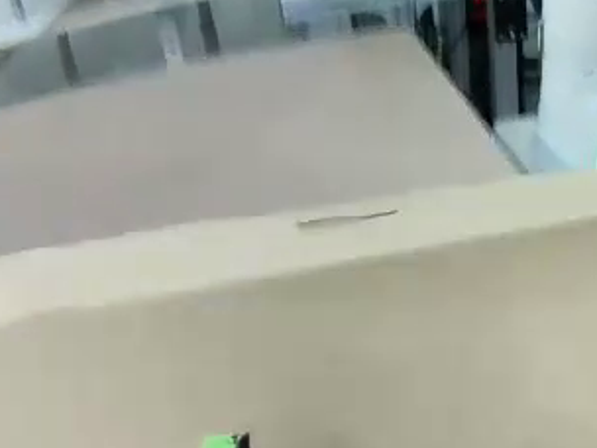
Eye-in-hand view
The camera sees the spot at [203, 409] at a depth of 147 mm.
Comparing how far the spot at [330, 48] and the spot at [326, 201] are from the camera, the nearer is the spot at [326, 201].
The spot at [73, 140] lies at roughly 716 mm from the camera.
